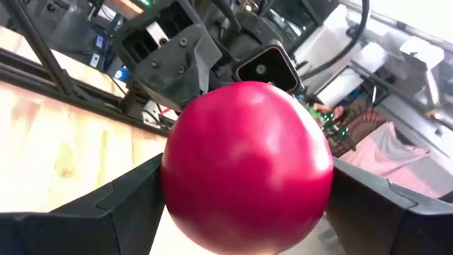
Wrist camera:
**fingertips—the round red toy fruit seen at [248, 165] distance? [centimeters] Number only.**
3.9

